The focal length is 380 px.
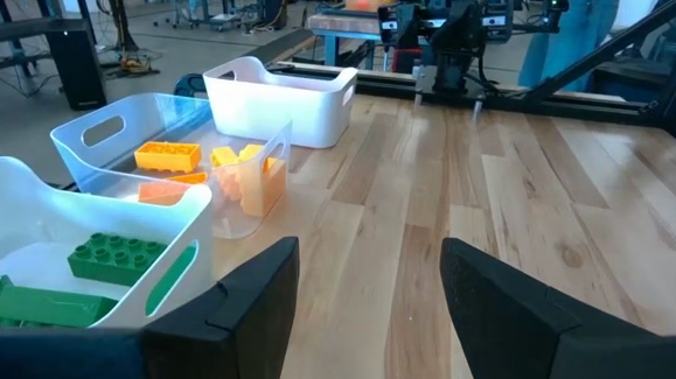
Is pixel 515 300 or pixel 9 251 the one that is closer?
pixel 515 300

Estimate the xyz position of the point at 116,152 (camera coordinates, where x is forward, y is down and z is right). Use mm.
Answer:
(420, -41, -246)

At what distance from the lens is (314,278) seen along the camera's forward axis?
312 millimetres

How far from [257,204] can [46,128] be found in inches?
119.91

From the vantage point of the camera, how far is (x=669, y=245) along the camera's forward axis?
0.362m

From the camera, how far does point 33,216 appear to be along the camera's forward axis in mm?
320

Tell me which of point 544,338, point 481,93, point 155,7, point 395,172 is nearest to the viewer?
point 544,338

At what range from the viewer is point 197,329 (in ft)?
0.192

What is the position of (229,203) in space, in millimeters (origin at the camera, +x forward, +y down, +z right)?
(326, 12, -93)

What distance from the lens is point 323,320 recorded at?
277 millimetres

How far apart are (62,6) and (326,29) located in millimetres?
3222

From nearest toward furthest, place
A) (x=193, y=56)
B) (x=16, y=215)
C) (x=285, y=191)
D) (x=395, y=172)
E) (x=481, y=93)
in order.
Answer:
(x=16, y=215), (x=285, y=191), (x=395, y=172), (x=481, y=93), (x=193, y=56)

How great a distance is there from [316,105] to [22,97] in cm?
372.6

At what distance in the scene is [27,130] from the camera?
260.3cm

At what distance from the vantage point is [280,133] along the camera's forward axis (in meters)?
0.376

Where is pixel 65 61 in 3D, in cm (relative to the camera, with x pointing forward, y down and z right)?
(288.5, -98.1, -207.6)

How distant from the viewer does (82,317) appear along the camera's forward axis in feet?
0.749

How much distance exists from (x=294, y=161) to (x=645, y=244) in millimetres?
387

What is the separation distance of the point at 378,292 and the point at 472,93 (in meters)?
0.505

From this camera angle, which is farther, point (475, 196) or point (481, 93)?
point (481, 93)

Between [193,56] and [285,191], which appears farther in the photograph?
[193,56]

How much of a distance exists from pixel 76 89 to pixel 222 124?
3188mm

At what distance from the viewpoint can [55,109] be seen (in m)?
2.959
